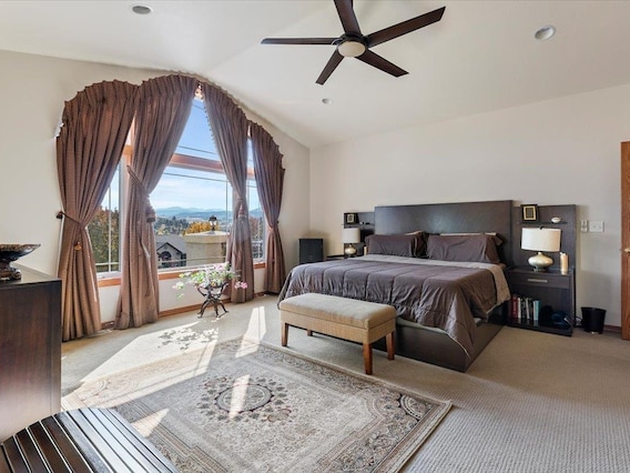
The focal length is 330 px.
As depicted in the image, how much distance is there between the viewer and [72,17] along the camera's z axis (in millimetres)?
2905

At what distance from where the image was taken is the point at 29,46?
129 inches

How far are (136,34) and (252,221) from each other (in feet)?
10.3

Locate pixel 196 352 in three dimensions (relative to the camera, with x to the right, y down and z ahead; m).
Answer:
(-1.12, 1.10, 3.19)

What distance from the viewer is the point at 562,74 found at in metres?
3.55

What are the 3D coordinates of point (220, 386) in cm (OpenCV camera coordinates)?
(-70, 112, 250)

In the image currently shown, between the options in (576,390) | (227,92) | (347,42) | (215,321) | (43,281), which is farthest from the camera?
(227,92)

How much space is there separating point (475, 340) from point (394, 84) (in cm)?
314

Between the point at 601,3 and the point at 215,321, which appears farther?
the point at 215,321

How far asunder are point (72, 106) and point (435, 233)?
475 cm

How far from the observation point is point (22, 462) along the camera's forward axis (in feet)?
3.36

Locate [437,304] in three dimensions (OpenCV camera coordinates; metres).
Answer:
(1.03, 0.57, 2.76)

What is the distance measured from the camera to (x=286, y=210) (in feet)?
20.6

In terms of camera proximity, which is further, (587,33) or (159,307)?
(159,307)

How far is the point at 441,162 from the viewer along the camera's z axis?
495cm

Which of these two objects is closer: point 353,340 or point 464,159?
point 353,340

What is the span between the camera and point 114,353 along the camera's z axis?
323 cm

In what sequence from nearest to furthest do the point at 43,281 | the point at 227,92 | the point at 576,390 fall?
1. the point at 43,281
2. the point at 576,390
3. the point at 227,92

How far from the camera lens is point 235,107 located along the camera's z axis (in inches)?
204

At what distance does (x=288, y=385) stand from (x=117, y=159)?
3.21 meters

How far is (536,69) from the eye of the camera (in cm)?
353

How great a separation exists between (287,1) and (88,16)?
172cm

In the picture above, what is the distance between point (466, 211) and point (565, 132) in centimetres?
145
